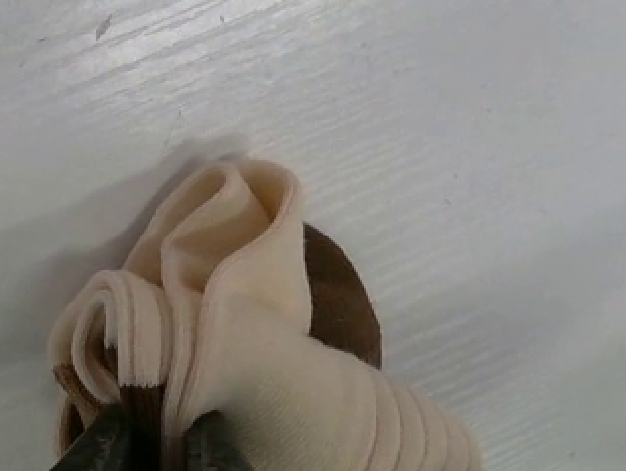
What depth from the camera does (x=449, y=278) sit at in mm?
199

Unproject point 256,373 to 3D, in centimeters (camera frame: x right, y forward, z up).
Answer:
(-1.0, 13.5, -2.4)

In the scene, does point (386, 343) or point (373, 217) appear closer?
point (373, 217)

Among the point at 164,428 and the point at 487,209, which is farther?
the point at 487,209

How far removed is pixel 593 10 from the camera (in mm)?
180

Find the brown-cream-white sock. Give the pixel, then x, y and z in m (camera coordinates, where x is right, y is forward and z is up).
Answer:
(286, 355), at (-0.005, 0.140, -0.022)

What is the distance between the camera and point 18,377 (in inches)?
5.85

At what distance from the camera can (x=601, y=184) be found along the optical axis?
21.0 centimetres

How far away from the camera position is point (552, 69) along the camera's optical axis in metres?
0.18

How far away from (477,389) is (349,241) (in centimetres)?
7.9

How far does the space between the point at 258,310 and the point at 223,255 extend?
0.01m

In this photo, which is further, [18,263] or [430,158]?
[430,158]

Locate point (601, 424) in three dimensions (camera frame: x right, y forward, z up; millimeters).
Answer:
(98, 276, -66)

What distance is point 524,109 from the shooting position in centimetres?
18.4

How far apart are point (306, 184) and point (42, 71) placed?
5.9 cm

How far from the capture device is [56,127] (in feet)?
0.43

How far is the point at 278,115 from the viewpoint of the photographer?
0.15 metres
